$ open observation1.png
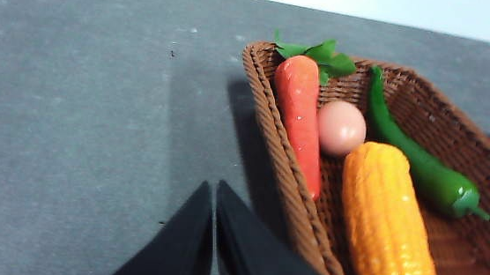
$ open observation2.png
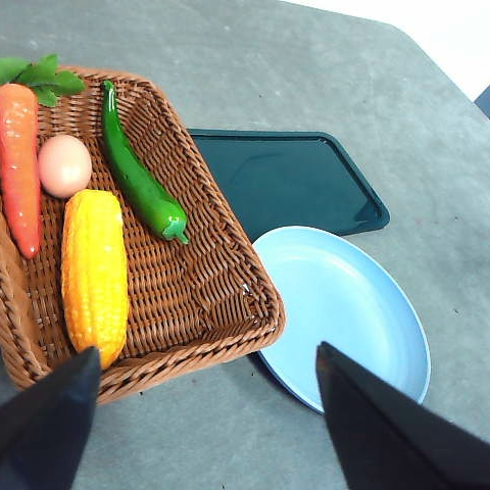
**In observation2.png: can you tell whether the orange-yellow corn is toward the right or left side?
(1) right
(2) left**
(2)

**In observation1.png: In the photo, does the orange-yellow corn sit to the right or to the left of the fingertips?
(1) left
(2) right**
(2)

